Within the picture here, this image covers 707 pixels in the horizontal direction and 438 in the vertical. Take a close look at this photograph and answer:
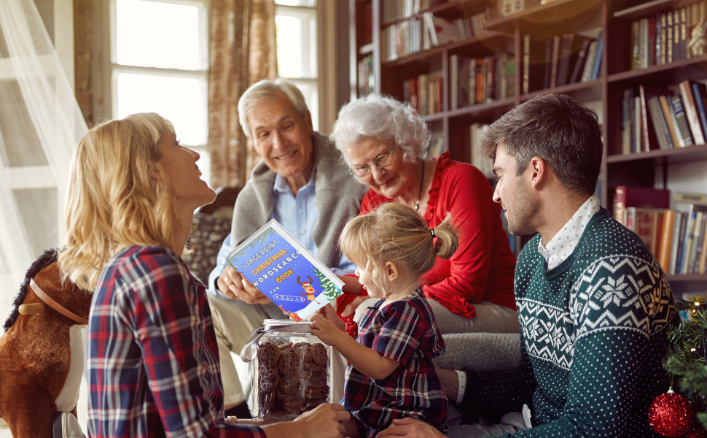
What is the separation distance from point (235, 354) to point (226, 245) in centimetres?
45

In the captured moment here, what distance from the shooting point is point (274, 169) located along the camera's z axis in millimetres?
2373

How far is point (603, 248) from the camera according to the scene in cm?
111

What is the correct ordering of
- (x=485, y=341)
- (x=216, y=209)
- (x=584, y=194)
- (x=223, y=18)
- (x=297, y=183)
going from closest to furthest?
(x=584, y=194), (x=485, y=341), (x=297, y=183), (x=216, y=209), (x=223, y=18)

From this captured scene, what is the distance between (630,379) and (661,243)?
1715 mm

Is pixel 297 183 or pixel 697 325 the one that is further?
pixel 297 183

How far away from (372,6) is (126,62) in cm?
156

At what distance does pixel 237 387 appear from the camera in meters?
2.10

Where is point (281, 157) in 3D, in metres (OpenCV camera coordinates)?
(-0.28, -0.24, 2.33)

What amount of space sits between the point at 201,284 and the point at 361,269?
1.35ft

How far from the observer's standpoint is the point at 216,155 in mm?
3568

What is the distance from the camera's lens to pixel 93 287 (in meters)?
1.14

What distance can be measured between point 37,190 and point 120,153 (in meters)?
1.10

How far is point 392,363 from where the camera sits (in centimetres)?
131

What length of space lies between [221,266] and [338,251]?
1.44ft

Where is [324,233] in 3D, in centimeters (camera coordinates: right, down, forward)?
(-11, 5, 228)

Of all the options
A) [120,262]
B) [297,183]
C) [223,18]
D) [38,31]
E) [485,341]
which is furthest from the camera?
[223,18]

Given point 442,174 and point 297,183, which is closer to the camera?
point 442,174

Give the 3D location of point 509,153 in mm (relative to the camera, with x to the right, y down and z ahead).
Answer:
(343, -144, 1301)

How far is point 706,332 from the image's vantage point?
1078 millimetres

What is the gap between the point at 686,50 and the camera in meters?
2.41

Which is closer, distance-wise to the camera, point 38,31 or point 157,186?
point 157,186

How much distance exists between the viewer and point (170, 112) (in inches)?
146
